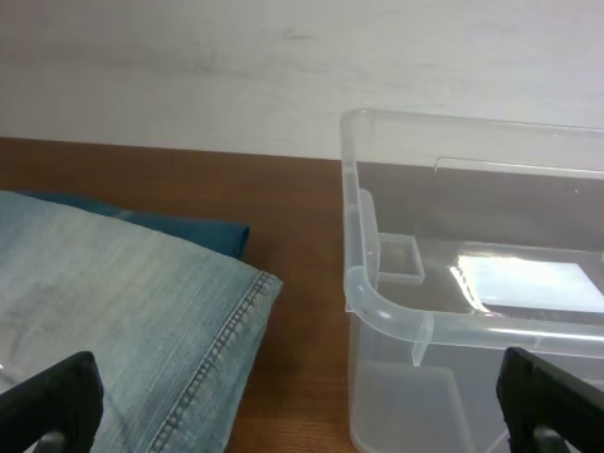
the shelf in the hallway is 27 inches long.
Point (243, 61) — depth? 56.4 centimetres
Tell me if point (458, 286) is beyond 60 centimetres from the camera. no
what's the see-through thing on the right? a clear plastic bin
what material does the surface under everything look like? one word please wood
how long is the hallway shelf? 27 inches
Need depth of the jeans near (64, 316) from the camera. 22.9 centimetres
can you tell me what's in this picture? some folded blue denim lies next to an empty clear plastic bin on a brown wooden surface, with a pale wall behind and dark gripper tips at the bottom corners.
